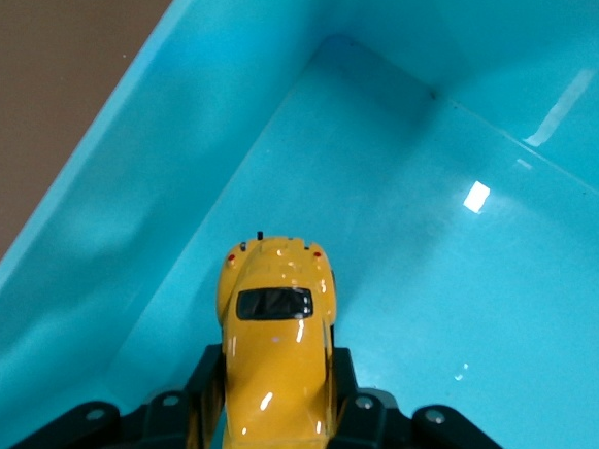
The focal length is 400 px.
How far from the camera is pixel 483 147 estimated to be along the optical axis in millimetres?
197

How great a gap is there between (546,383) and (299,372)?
135 millimetres

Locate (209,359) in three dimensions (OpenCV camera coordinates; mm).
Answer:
(-33, 49, 145)

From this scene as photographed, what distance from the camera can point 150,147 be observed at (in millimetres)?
126

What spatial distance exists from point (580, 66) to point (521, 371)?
13.9 cm

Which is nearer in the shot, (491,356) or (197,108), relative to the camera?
(197,108)

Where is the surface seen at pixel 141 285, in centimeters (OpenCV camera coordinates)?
(-7.3, 2.8, 18.5)

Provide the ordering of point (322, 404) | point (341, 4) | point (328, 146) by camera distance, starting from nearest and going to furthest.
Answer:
point (322, 404), point (341, 4), point (328, 146)

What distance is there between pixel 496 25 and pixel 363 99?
0.241ft

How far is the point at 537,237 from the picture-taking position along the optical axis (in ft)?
0.63

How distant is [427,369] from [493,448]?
10.4 centimetres

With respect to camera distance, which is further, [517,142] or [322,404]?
[517,142]

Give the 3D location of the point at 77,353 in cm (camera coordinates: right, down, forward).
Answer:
(-9.3, 5.4, 16.7)

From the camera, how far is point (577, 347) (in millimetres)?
190

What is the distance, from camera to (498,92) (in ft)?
0.56

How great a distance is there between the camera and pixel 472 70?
169 millimetres

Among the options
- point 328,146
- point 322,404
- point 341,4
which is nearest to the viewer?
point 322,404

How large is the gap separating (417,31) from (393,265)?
107mm

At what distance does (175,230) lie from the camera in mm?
183

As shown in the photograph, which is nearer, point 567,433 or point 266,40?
point 266,40

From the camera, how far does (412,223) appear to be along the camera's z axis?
0.651 feet

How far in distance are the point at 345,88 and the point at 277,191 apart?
6.3 centimetres

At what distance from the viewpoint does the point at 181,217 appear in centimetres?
18.1
